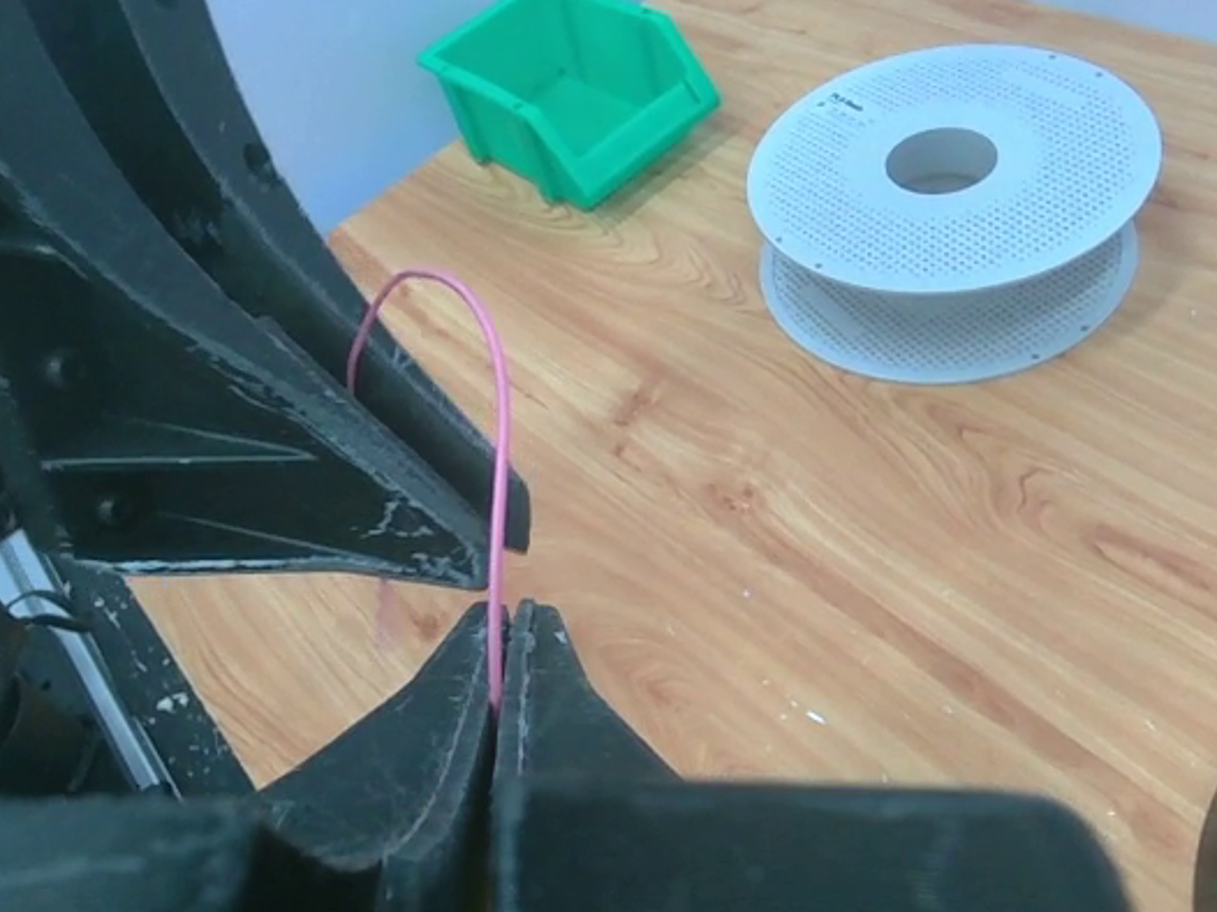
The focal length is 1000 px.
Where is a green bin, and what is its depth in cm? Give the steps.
Position in the image: (574, 79)
Opposite edges: (471, 154), (670, 19)
Apparent span = √((670 − 471)² + (154 − 19)²) = 240 px
Physical span ≈ 16.9 cm
Depth = focal length × physical span / apparent span = 1000 × 16.9 / 240 = 70.4 cm
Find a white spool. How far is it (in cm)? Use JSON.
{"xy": [956, 172], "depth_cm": 53.1}
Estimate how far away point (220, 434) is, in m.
0.171
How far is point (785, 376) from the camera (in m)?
0.542
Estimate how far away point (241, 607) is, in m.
0.556
